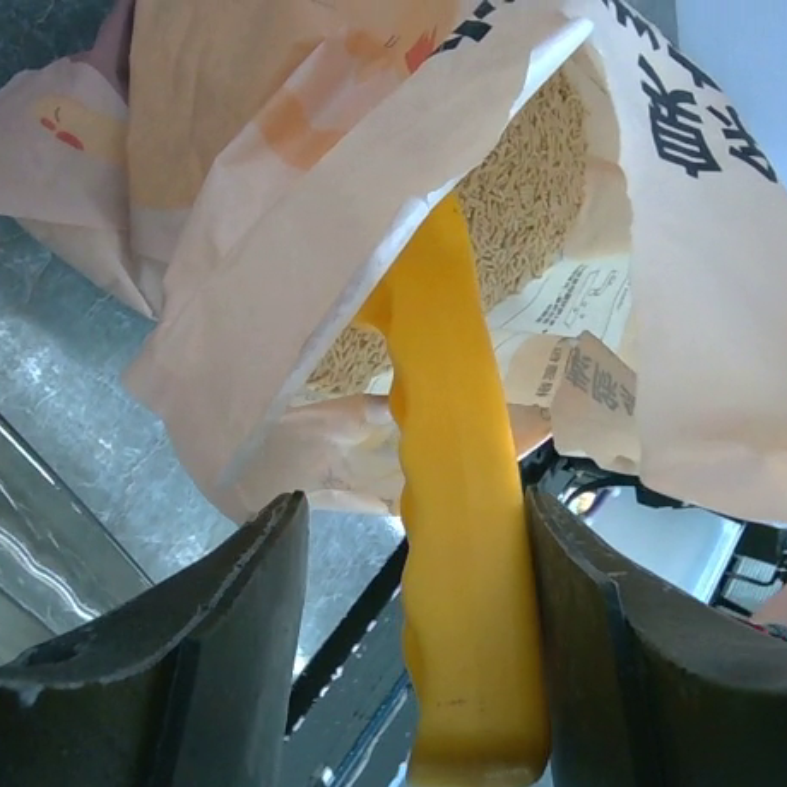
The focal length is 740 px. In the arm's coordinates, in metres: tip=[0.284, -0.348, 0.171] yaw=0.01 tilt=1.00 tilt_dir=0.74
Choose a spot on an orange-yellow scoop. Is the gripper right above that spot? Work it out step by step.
Orange-yellow scoop: pixel (469, 599)
Where the gripper would land: (54, 382)
Offset right in the picture ~ -0.022 m (measured parallel to the ground, though from here the point appears right of the landing spot)
Offset up in the picture ~ -0.001 m
Picture right, in the arm's axes = (cos(yaw), sin(yaw)) = (cos(0.01), sin(0.01)) = (1.000, 0.010)
Picture up, in the arm's axes = (-sin(yaw), cos(yaw)) = (-0.010, 1.000)
Move = offset right * picture right + offset up * picture up = -0.022 * (1.000, 0.010) + (-0.001) * (-0.010, 1.000) = (-0.022, -0.001) m
New position = tip + move = (0.284, -0.348) + (-0.022, -0.001) = (0.262, -0.349) m
Distance to move = sqrt((-0.022)**2 + (-0.001)**2) = 0.022 m
Lined up (within 0.02 m)? 0.022 >= 0.02, so no
